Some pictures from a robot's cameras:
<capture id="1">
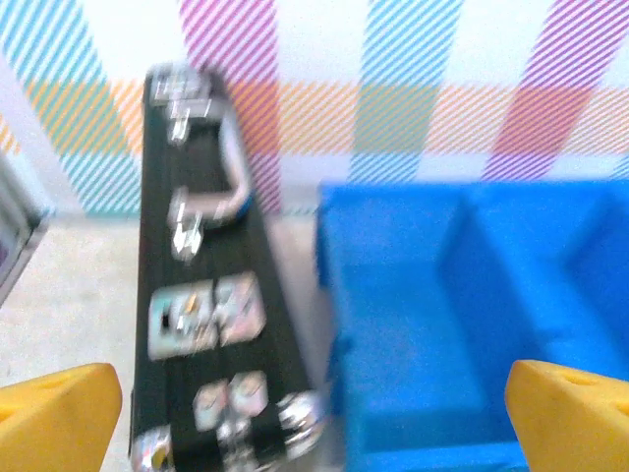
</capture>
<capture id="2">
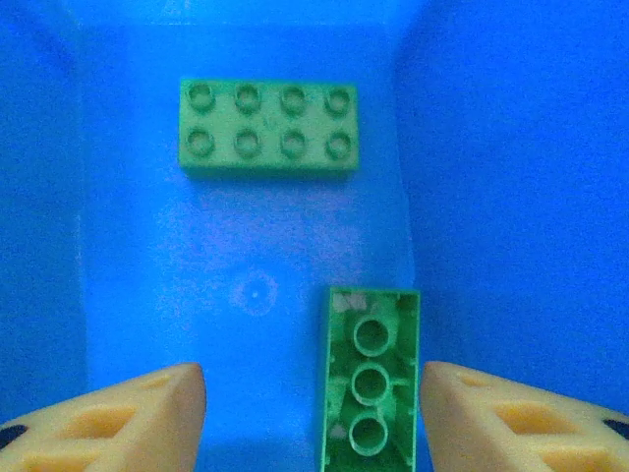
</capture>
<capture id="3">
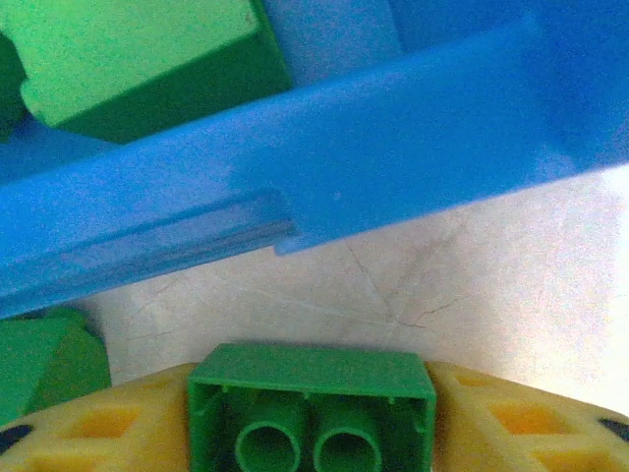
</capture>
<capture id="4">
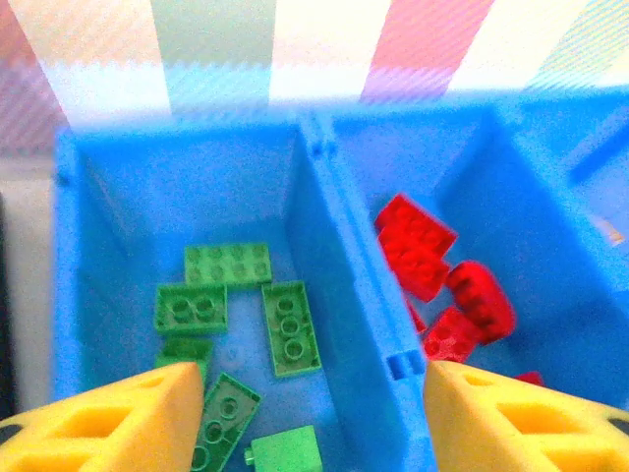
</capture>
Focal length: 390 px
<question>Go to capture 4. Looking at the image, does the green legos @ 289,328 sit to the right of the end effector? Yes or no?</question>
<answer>no</answer>
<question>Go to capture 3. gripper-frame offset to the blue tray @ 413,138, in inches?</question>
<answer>The blue tray @ 413,138 is 0.3 in to the right, 2.6 in up and 1.3 in back.</answer>
